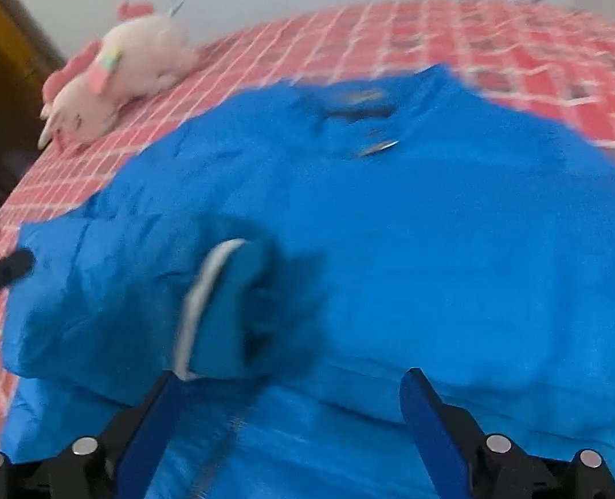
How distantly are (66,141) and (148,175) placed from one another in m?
0.353

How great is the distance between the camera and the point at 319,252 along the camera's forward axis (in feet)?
0.670

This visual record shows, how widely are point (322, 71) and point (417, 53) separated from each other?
0.111 meters

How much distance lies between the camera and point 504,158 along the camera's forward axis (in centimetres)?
20.0

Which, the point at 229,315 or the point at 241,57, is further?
the point at 241,57

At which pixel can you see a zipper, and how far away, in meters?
(199, 492), 0.128 meters

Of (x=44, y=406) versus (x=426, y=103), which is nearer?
(x=44, y=406)

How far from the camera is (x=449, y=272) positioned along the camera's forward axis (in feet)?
0.556

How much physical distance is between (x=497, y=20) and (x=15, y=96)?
7.277ft

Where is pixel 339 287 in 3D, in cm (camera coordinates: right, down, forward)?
(1.7, 2.0, 18.6)

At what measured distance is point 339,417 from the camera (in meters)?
0.141

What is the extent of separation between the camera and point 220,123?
309 millimetres

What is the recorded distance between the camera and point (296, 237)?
0.709ft

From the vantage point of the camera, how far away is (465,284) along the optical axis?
16.2 cm

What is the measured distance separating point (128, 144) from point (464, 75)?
0.429 m

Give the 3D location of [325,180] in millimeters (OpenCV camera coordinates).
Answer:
(13, -47, 238)

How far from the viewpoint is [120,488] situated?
55 mm
